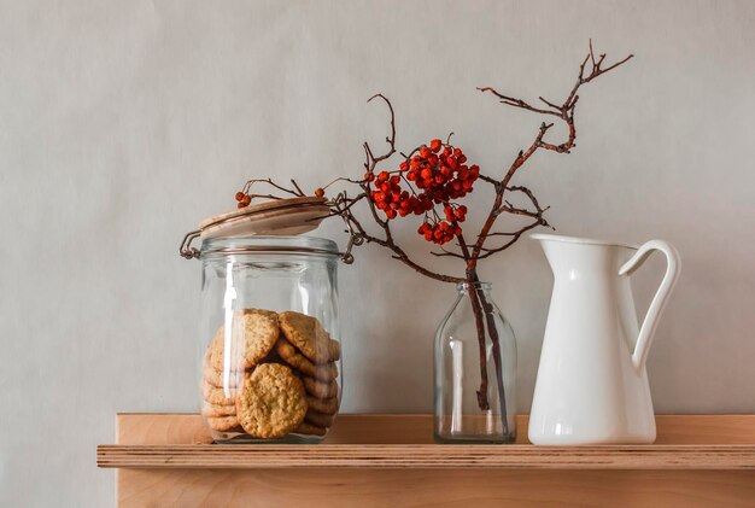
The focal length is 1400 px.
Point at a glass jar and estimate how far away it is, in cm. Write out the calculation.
Pixel: (269, 338)
Opposite edges: (269, 237), (271, 442)
Apparent size = √((271 − 269)² + (442 − 237)²) = 205 px
Real size ≈ 21.2 cm
Depth = focal length × real size / apparent size = 1400 × 21.2 / 205 = 144.8 cm
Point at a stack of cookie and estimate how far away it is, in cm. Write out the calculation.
Pixel: (271, 375)
Opposite edges: (202, 385), (337, 367)
Apparent size = √((337 − 202)² + (385 − 367)²) = 136 px
Real size ≈ 13.9 cm
Depth = focal length × real size / apparent size = 1400 × 13.9 / 136 = 143.1 cm
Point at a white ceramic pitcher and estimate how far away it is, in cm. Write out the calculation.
Pixel: (597, 345)
Opposite edges: (585, 442), (607, 241)
Apparent size = √((607 − 585)² + (442 − 241)²) = 202 px
Real size ≈ 20.6 cm
Depth = focal length × real size / apparent size = 1400 × 20.6 / 202 = 142.8 cm
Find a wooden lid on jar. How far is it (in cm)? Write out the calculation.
Pixel: (268, 219)
Opposite edges: (199, 228), (329, 209)
Apparent size = √((329 − 199)² + (228 − 209)²) = 131 px
Real size ≈ 13.7 cm
Depth = focal length × real size / apparent size = 1400 × 13.7 / 131 = 146.4 cm
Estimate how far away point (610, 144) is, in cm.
160.8
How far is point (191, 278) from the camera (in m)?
1.59
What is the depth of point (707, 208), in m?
1.60
